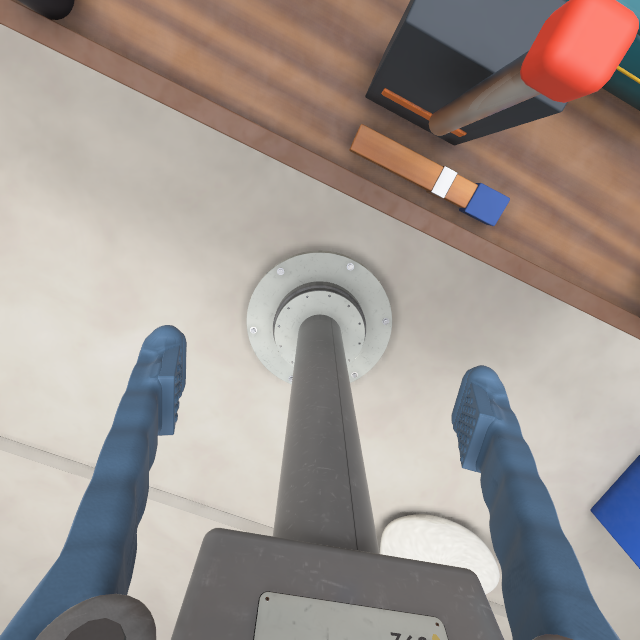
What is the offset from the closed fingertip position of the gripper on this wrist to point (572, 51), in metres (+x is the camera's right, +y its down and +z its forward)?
(0.101, -0.136, -0.022)

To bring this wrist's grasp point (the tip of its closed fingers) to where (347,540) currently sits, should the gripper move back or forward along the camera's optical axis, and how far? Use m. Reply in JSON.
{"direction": "forward", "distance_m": 0.285}

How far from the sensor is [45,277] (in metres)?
1.362

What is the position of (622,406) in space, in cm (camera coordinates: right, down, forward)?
(126.7, 36.2, 156.6)

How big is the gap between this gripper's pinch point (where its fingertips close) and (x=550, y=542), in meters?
0.105

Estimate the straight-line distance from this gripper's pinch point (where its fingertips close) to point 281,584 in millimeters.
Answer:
299

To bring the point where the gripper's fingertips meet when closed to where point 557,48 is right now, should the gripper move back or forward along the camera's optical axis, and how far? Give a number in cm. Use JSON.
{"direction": "back", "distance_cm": 2.1}

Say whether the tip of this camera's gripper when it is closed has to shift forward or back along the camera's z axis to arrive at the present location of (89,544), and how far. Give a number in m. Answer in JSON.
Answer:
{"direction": "back", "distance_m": 0.102}

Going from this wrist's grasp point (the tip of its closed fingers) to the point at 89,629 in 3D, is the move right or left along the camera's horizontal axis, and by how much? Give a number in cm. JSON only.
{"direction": "left", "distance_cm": 3.7}

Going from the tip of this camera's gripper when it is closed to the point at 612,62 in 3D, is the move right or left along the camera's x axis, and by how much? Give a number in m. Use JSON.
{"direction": "right", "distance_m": 0.119}

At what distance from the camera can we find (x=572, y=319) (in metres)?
1.435

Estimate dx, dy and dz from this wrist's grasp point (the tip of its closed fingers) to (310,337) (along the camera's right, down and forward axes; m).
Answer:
(-0.030, 0.025, 0.914)

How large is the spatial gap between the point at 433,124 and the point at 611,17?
19.3 centimetres

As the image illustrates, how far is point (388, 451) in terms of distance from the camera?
5.348 ft

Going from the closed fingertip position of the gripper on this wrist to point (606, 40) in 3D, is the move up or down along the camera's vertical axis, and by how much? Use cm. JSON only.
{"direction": "up", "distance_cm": 13.9}

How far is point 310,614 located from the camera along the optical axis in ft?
1.119

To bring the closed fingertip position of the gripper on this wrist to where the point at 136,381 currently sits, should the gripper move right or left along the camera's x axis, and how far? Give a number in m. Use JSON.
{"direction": "left", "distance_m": 0.065}

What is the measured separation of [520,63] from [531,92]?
1.5cm

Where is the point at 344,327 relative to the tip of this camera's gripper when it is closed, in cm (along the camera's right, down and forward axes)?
(8.3, 0.0, 111.3)
